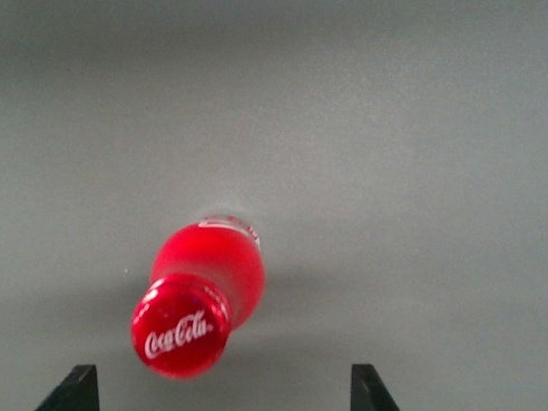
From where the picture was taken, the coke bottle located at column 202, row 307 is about 15.1 cm away.
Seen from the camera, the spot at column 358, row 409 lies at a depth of 12.3 cm.
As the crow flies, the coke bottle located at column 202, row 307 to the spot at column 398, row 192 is 20.0 cm.
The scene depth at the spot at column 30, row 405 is 29.5 cm.
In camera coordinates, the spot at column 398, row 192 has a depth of 30.9 cm.
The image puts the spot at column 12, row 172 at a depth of 29.2 cm.
